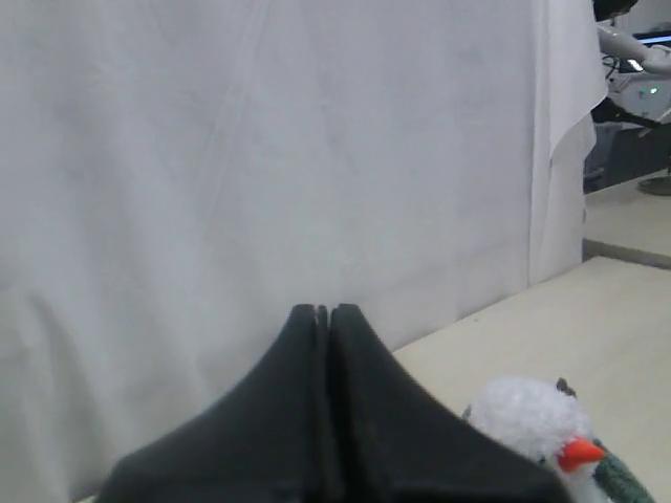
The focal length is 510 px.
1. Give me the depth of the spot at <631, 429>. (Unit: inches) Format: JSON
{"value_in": 24.6}
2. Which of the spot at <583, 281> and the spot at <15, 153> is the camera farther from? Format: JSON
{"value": "spot at <583, 281>"}
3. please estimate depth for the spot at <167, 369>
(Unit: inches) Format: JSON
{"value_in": 26.1}
